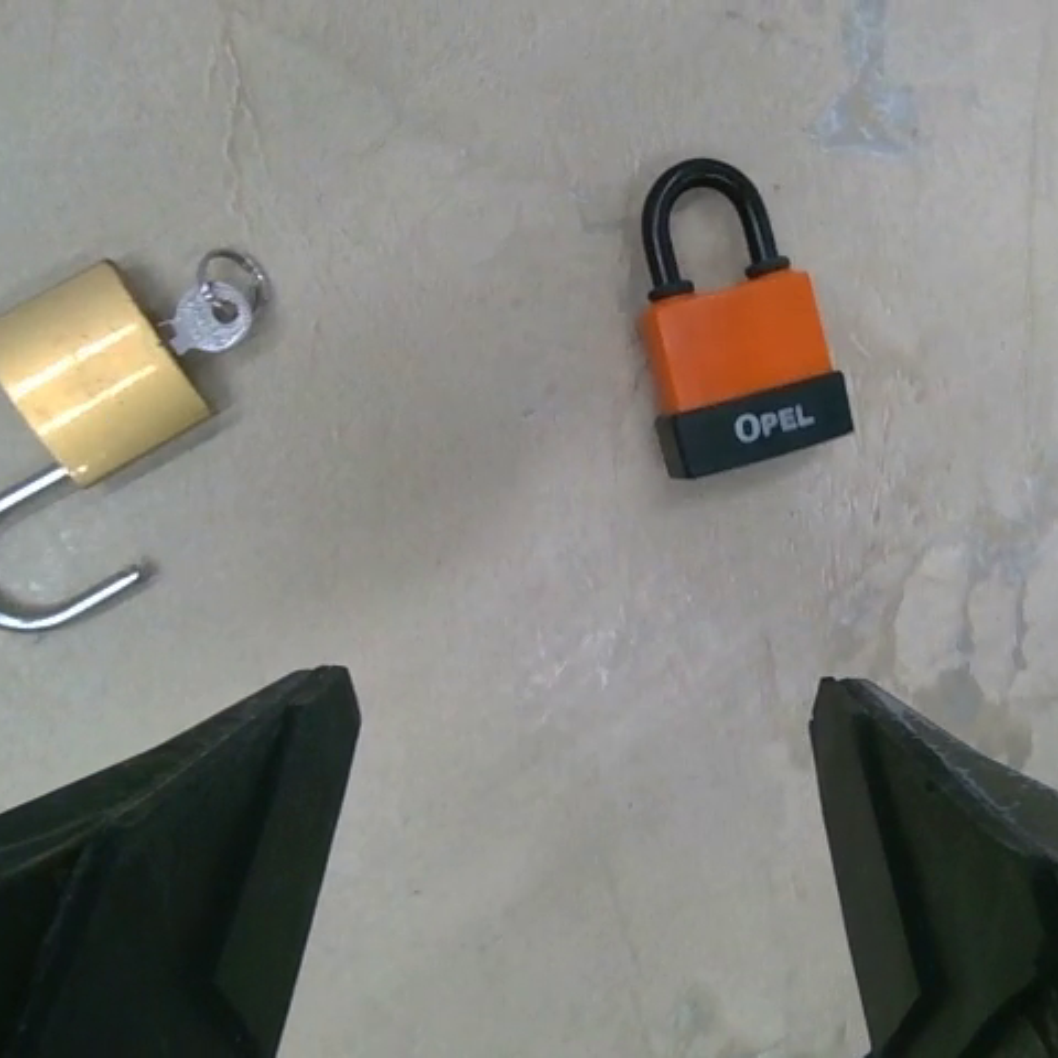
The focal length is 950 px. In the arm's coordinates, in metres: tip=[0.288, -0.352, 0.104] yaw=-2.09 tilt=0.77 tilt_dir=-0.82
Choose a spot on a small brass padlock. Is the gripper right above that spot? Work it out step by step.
Small brass padlock: pixel (82, 362)
Going straight down, the gripper lands at: (492, 594)
Offset right in the picture ≈ -0.084 m
Offset up in the picture ≈ 0.053 m
Picture right, in the arm's axes = (cos(yaw), sin(yaw)) = (cos(-2.09), sin(-2.09)) = (-0.496, -0.868)
Picture up, in the arm's axes = (-sin(yaw), cos(yaw)) = (0.868, -0.496)
Move = offset right · picture right + offset up · picture up = -0.084 · (-0.496, -0.868) + 0.053 · (0.868, -0.496) = (0.088, 0.047) m
Target = tip + move = (0.288, -0.352) + (0.088, 0.047) = (0.376, -0.305) m
Distance to move = √(0.088² + 0.047²) = 0.100 m
Lined up (within 0.02 m)? 0.100 ≥ 0.02, so no
